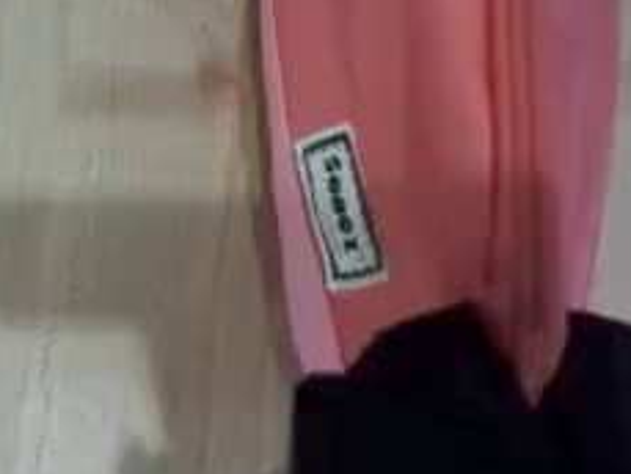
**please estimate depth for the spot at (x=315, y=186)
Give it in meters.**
0.231m

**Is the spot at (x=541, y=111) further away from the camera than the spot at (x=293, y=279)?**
no

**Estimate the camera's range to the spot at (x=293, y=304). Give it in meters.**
0.255m

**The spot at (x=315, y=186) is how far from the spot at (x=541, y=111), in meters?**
0.062m

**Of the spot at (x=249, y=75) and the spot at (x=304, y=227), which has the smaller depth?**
the spot at (x=304, y=227)

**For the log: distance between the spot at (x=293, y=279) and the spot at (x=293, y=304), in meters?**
0.008m

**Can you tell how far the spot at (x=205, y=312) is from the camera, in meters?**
0.266m

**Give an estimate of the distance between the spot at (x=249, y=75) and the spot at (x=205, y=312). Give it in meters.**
0.066m

